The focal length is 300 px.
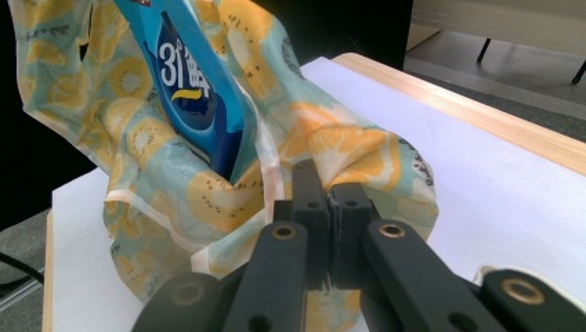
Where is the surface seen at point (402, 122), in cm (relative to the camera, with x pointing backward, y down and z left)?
(-39.7, -5.7, -14.6)

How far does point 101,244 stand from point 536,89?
1.71m

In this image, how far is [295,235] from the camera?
2.68 inches

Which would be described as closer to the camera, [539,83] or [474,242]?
[474,242]

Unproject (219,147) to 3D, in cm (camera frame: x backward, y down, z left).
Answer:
(-14.4, -0.9, 3.5)

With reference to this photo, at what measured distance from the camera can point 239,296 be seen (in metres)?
0.05

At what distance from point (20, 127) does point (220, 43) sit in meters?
1.24

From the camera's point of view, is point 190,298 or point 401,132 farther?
point 401,132

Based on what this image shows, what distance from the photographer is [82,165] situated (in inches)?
46.81

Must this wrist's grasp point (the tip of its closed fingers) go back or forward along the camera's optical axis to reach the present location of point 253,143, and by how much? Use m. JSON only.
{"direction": "forward", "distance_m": 0.021}

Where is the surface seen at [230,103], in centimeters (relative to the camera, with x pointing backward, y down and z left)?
(-12.5, -2.6, 2.6)

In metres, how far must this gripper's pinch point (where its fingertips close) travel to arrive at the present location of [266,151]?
0.03

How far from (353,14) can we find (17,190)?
143.7 cm

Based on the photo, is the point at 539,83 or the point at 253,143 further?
the point at 539,83

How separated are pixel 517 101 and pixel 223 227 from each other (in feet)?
5.22

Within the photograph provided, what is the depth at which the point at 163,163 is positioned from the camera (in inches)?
6.33

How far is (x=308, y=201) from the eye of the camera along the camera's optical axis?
8.2 cm

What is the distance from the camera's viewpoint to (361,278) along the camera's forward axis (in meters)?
0.08

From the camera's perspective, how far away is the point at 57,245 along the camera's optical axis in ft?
1.22

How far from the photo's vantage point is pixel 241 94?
123 millimetres

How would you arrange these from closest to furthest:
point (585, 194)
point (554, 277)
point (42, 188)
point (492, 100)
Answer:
point (554, 277) < point (585, 194) < point (42, 188) < point (492, 100)

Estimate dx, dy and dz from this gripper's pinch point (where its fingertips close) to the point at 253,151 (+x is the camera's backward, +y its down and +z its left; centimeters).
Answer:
(-2.3, -1.3, 2.6)

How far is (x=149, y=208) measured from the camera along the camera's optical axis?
0.17 meters

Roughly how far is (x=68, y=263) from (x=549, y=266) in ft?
1.58

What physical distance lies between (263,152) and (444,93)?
1.394ft

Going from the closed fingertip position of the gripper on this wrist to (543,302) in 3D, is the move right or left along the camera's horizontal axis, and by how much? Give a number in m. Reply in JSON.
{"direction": "right", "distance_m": 0.034}

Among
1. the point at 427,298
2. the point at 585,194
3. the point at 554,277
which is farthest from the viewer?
the point at 585,194
